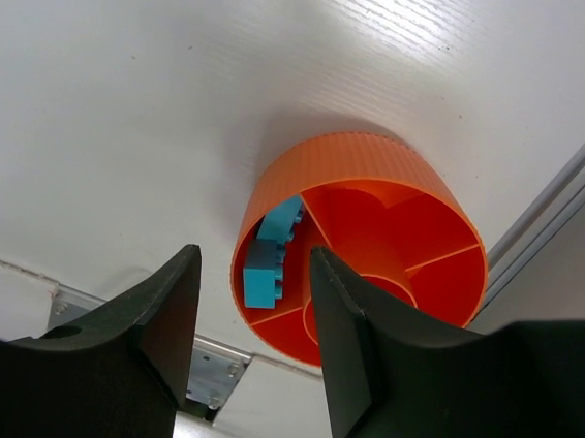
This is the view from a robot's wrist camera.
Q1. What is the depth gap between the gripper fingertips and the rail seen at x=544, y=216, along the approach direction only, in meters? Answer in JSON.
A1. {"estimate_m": 0.11}

